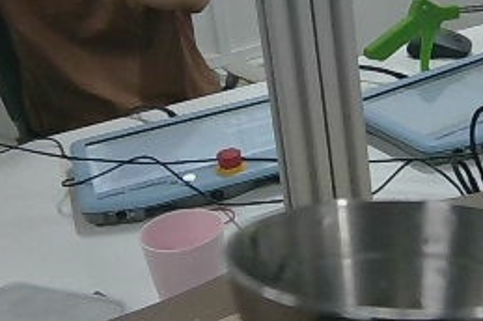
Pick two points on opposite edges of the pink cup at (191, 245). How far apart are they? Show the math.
Real span ≈ 6.6 cm
Opposite edges: (148, 262), (222, 235)
Span in the image = √((222 - 148)² + (262 - 235)²) = 79 px
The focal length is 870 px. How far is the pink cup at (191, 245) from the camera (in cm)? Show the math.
Depth = focal length · real span / span in the image = 870 · 6.6 / 79 = 72.7 cm
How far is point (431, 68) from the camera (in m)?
1.324
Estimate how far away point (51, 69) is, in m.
1.583
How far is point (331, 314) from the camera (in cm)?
15.9
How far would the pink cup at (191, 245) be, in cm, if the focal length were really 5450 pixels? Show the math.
Depth = focal length · real span / span in the image = 5450 · 6.6 / 79 = 455.3 cm
